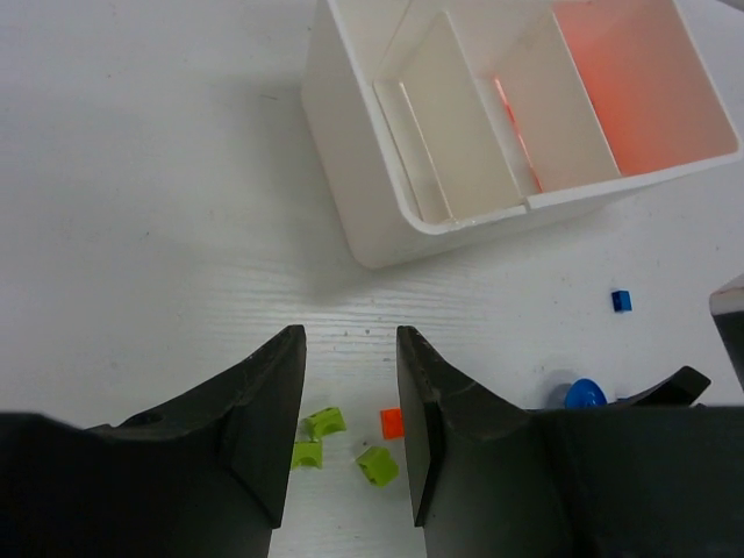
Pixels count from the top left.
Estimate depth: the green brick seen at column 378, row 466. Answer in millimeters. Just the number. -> 239
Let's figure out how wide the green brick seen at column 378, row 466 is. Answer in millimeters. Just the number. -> 17
